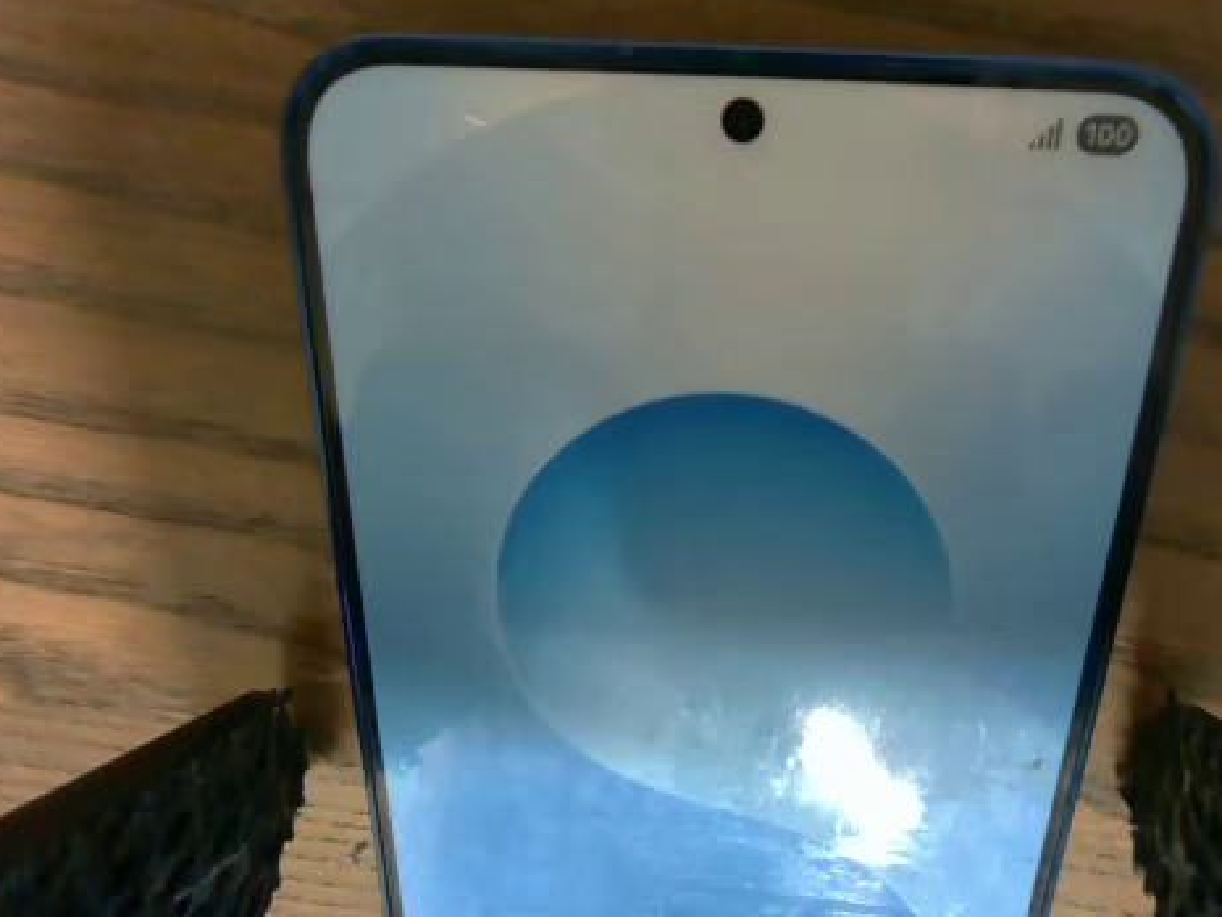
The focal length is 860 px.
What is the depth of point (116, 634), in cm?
9.6
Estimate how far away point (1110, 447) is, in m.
0.08
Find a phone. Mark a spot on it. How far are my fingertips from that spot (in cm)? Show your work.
Where the fingertips would meet: at (714, 746), depth: about 9.5 cm
Phone: at (750, 298), depth: about 7.5 cm
Forward = object depth - fingertip depth = 7.5 - 9.5 = -2.0 cm
Right of the fingertips: about 0.3 cm
Down from the fingertips: about -4.6 cm
Distance = sqrt(forward^2 + right^2 + down^2) = sqrt((-2.0)^2 + 0.3^2 + (-4.6)^2) = 5.0 cm
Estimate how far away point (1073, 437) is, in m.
0.08
